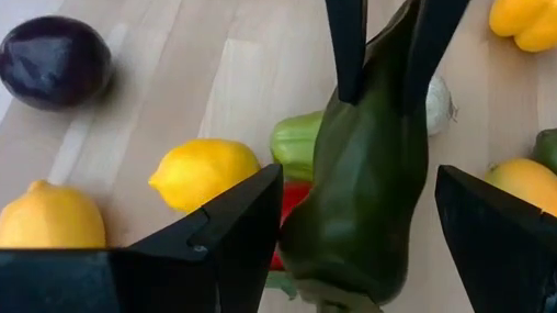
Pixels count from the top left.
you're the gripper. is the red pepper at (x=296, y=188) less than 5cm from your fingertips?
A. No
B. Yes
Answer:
A.
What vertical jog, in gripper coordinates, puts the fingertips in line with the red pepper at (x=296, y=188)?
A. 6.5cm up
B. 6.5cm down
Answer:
B.
